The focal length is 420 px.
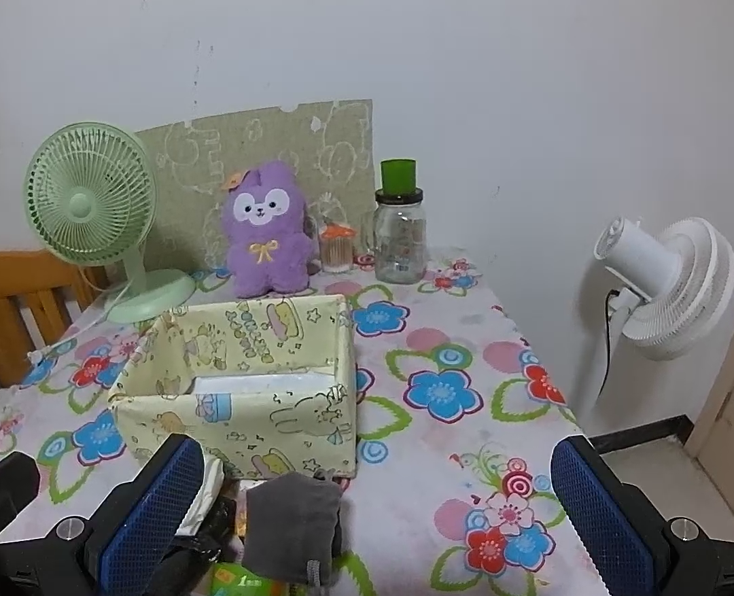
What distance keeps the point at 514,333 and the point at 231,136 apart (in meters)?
0.552

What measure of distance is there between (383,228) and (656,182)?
2.057 feet

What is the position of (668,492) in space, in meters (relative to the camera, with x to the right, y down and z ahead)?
(0.926, 0.585, 0.935)

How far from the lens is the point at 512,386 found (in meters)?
0.417

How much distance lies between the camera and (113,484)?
314 millimetres

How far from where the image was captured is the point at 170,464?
0.088 m

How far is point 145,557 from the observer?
68mm

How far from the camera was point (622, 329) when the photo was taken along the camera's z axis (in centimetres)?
69.5

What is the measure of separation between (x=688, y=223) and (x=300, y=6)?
0.793 meters

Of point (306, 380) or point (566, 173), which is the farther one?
point (566, 173)

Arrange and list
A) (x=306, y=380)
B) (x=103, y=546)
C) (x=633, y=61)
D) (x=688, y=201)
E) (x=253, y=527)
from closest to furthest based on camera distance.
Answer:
(x=103, y=546), (x=253, y=527), (x=306, y=380), (x=633, y=61), (x=688, y=201)

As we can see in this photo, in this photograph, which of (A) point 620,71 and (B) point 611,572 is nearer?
(B) point 611,572

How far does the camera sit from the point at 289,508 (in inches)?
9.28

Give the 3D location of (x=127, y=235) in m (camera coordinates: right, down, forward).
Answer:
(-0.341, -0.092, 0.523)

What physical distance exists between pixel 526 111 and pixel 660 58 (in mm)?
364

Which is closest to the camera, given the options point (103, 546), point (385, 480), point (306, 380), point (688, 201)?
point (103, 546)

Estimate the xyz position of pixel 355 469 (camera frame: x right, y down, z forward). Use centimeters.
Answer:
(-1.0, 13.8, 31.9)

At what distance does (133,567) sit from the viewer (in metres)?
0.063

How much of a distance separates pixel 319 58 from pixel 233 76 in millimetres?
148

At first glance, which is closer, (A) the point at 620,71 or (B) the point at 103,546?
(B) the point at 103,546

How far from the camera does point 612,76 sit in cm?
62.8

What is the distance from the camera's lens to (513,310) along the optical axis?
84.3cm

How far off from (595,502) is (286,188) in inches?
25.23
